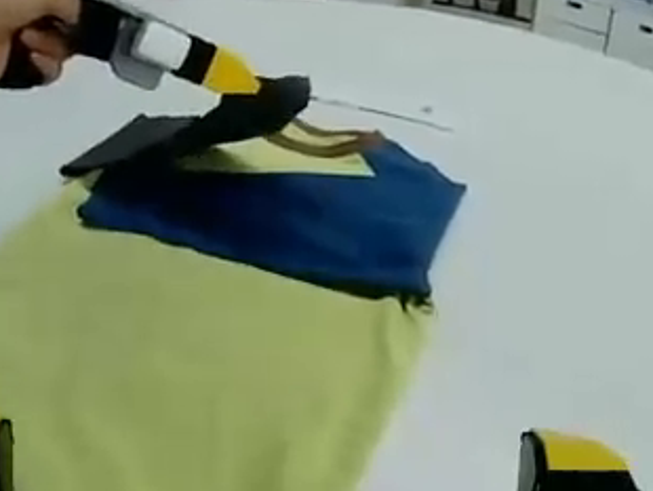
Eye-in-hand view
Query: depth of the spot at 165,201
Use cm.
Result: 36.2 cm
Query: Relative to the camera, is the spot at 232,28 nearer than the spot at 228,317? Return a boolean.
Result: false
Query: Relative to the camera, is the spot at 211,418 farther off than the spot at 15,156? Return a boolean.
Result: false
Query: How far away does the spot at 420,220 sit from the point where this was shot in cm?
Result: 34.7 cm
